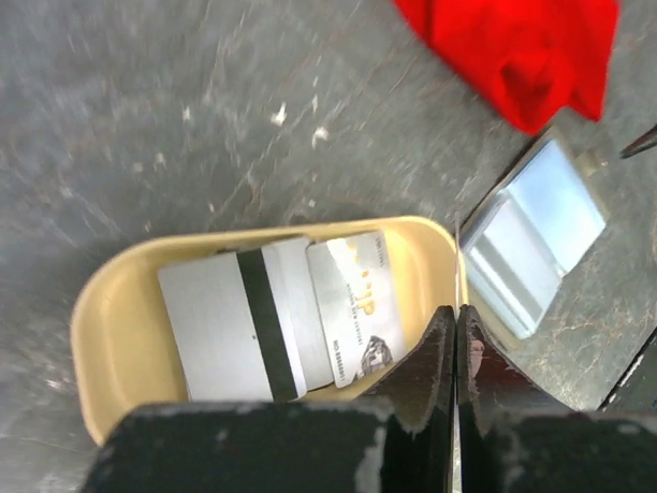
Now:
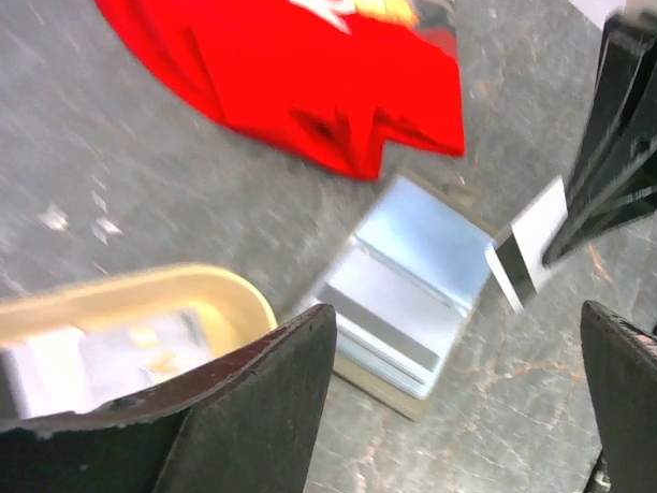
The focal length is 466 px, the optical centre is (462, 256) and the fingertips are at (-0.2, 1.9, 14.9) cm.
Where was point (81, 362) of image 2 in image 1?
[310, 268]
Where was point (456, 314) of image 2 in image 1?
[555, 273]
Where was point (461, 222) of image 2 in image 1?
[584, 196]
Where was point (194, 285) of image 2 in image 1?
[403, 222]
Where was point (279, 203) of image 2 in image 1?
[451, 136]
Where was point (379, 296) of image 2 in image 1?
[515, 252]
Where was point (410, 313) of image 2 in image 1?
[530, 269]
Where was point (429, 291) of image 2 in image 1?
[543, 249]
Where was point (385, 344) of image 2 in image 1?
[512, 294]
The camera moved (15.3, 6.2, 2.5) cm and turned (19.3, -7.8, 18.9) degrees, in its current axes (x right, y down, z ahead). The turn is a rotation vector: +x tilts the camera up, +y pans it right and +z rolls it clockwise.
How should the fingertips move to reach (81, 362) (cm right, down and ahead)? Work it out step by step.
Same point in image 1: (310, 268)
Lens distortion: small
Corrected for the turn = (310, 268) rotated by (-19.3, 7.8, -18.9) degrees = (407, 469)
Shift in x = 407 - 81 = 326 px
Pixels from centre = 407 - 462 = -55 px
Depth = (focal length * move right - pixels from centre * move ahead) / shift = (466 * 15.3 - (-55) * 2.5) / 326 = (7129.8 - (-137.5)) / 326 = 7267.3 / 326 = 22.3 cm
Right of the camera ~ -18.5 cm
Down from the camera ~ 5.2 cm
Offset = (right, down, depth) - fingertips = (-18.5, 5.2, 22.3) - (-0.2, 1.9, 14.9) = (-18.3, 3.3, 7.4) cm
Between the fingers? no
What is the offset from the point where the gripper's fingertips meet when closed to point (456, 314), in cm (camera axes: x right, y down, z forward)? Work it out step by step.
Same point in image 1: (555, 273)
Lens distortion: small
Corrected for the turn = (555, 273) rotated by (-19.3, 7.8, -18.9) degrees = (659, 393)
Shift in x = 659 - 456 = 203 px
Pixels from centre = 659 - 462 = 197 px
Depth = (focal length * move right - pixels from centre * move ahead) / shift = (466 * 15.3 - 197 * 2.5) / 203 = (7129.8 - 492.5) / 203 = 6637.3 / 203 = 32.7 cm
Right of the camera = (x - centre x) * depth / focal length = (456 - 462) * 32.7 / 466 = -0.4 cm
Down from the camera = (y - centre y) * depth / focal length = (314 - 256) * 32.7 / 466 = 4.1 cm
Offset = (right, down, depth) - fingertips = (-0.4, 4.1, 32.7) - (-0.2, 1.9, 14.9) = (-0.2, 2.2, 17.8) cm
Between the fingers? no
